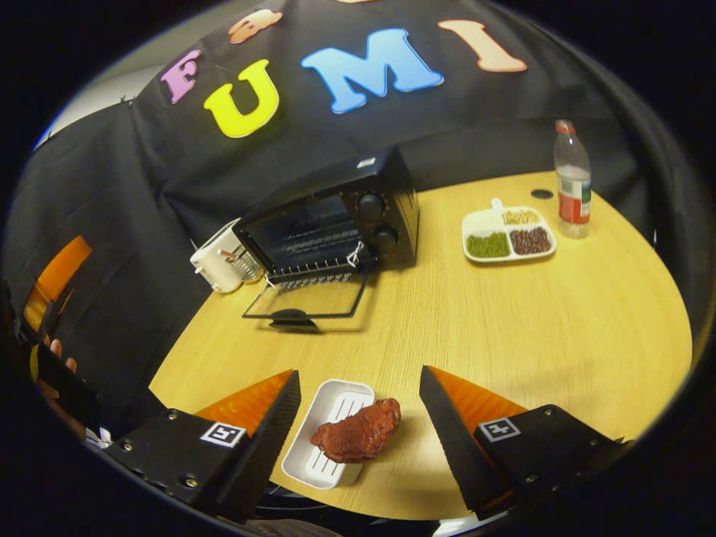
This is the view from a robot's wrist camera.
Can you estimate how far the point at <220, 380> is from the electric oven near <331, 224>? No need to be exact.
460 millimeters
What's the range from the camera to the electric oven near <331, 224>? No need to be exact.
566 millimeters
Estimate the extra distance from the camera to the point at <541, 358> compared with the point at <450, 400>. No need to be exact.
86 millimeters
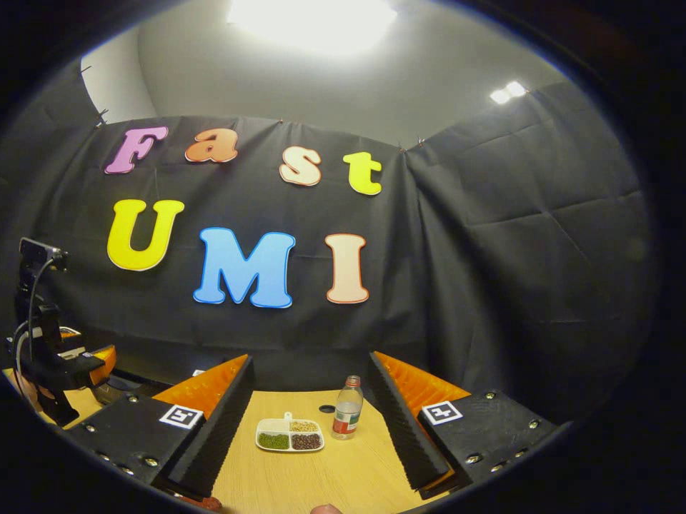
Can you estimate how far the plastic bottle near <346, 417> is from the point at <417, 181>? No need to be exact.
1127 millimeters
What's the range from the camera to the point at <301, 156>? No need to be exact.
907 millimeters
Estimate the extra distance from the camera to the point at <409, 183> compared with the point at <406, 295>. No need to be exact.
188 millimeters
